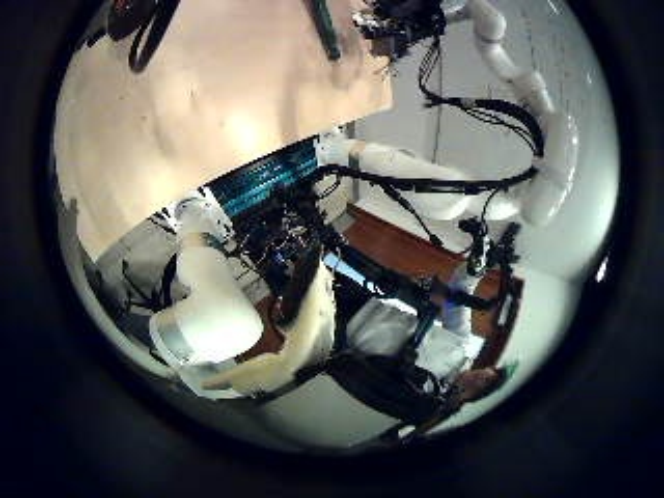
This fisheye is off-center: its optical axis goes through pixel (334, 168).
The z-distance from the camera to point (293, 54) is 32.1 cm.
Straight-line distance, point (382, 287) to point (393, 237): 103.9 cm.
The distance from the camera to point (341, 229) is 172.6 cm.
The camera sees point (250, 90) at a depth of 28.3 cm.
From where the picture was taken, point (289, 175) is about 46.8 cm away.
